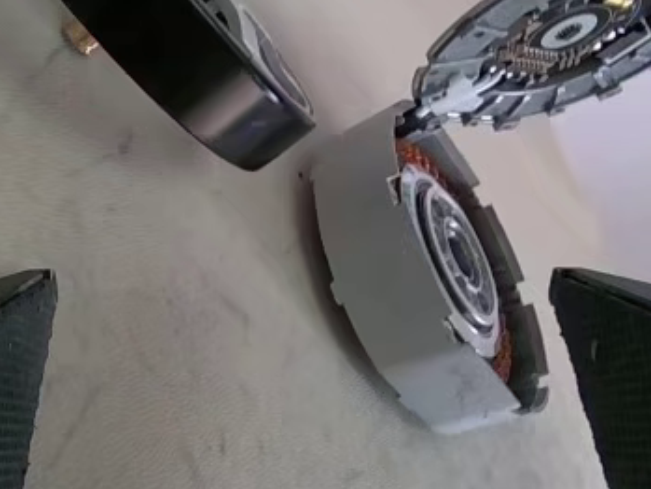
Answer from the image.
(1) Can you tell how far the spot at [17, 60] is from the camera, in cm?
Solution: 11.4 cm
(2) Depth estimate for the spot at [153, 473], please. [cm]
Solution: 10.5 cm
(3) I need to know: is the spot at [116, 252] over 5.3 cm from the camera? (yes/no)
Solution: Yes
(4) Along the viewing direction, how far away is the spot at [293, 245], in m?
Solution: 0.177 m
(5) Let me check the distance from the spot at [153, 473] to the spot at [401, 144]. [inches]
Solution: 5.0 in
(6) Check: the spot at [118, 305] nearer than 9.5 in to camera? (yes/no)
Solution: Yes
